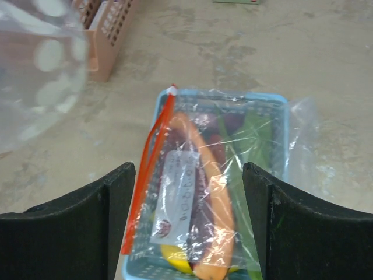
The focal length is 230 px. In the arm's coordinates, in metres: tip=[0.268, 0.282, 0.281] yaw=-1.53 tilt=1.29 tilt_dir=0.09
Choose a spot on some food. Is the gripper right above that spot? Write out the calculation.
Food: at (202, 156)
Spot straight below the gripper: (212, 205)
Error right in the image ≈ -0.012 m
Error up in the image ≈ 0.072 m
Image right, in the arm's axes = (cos(yaw), sin(yaw)) = (cos(-1.53), sin(-1.53)) = (0.041, -0.999)
Image up, in the arm's axes = (-sin(yaw), cos(yaw)) = (0.999, 0.041)
Move = error right · image right + error up · image up = -0.012 · (0.041, -0.999) + 0.072 · (0.999, 0.041) = (0.071, 0.015) m
New position = tip + move = (0.268, 0.282) + (0.071, 0.015) = (0.339, 0.297) m
Length of the move = √(0.071² + 0.015²) = 0.073 m
Lined up (within 0.02 m)? 0.073 ≥ 0.02, so no
